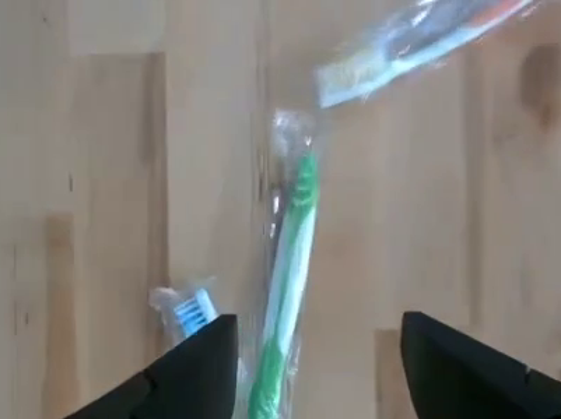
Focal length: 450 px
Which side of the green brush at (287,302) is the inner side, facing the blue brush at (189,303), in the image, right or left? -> Left
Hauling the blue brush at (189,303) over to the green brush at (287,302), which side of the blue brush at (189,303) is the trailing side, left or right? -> Left
